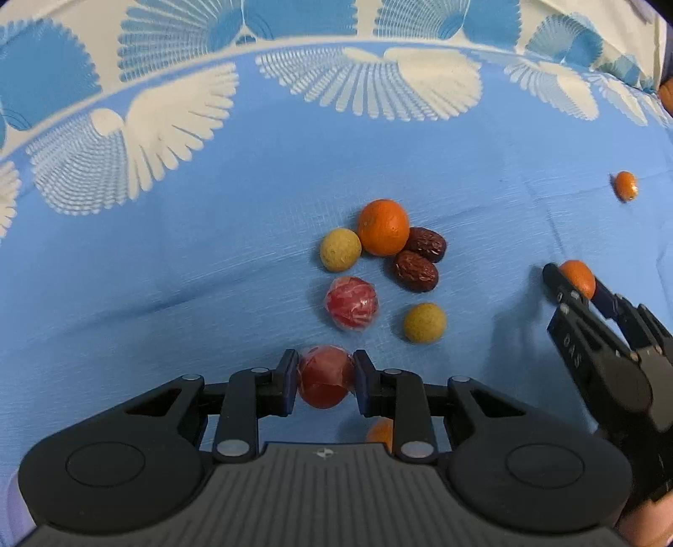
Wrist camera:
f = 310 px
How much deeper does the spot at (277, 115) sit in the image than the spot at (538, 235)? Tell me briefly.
It's 0.03m deeper.
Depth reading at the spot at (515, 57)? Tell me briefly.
Close to 0.34m.
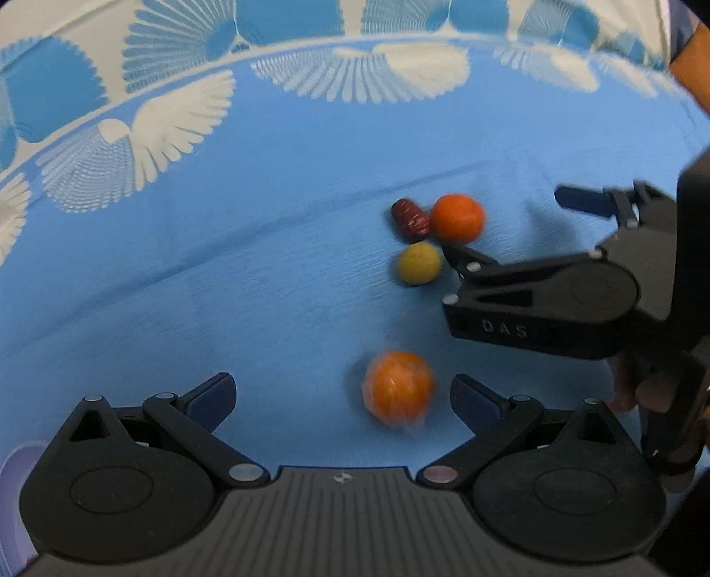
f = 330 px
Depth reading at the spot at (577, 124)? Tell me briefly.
Close to 0.28m.
